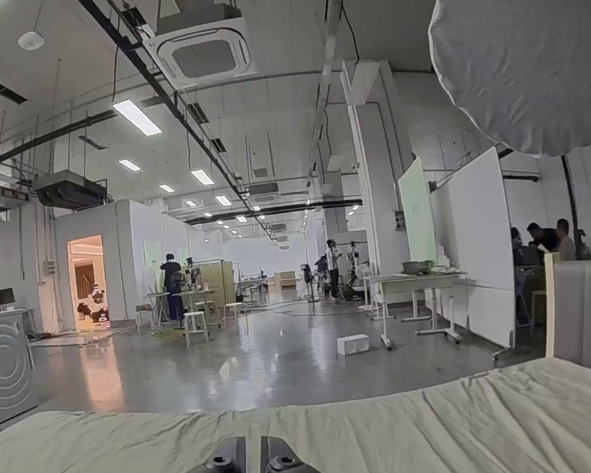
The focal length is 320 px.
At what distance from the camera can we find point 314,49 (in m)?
5.555

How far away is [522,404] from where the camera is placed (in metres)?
0.660

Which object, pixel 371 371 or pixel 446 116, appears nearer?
pixel 371 371

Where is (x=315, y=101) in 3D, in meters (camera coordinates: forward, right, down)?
(7.041, 0.501, -3.038)

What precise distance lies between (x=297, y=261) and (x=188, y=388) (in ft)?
16.561

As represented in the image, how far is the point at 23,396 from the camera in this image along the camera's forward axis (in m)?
1.684

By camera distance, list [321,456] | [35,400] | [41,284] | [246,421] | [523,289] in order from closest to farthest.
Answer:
[321,456] → [246,421] → [35,400] → [523,289] → [41,284]

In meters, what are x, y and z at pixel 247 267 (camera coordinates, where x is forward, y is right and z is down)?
(7.418, -1.101, 0.695)

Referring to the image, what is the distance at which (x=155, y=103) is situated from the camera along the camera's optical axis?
4379 mm

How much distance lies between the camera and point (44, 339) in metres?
5.240

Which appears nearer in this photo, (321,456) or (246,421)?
(321,456)

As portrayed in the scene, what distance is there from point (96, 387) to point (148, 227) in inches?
207.33

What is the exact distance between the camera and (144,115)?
4.227 m

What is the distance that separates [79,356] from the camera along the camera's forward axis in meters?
3.904

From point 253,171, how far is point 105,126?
3.814 metres

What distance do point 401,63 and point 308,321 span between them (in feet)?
18.467

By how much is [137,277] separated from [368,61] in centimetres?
601.6

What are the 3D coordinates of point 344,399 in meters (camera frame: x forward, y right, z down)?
(2.017, 0.362, 1.093)

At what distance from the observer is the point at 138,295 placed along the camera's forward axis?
6.434 meters

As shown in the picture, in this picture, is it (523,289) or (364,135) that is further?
(364,135)

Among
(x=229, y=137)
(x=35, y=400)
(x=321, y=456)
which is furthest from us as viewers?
(x=229, y=137)

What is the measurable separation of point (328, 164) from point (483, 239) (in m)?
5.205

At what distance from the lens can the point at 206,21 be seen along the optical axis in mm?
2685
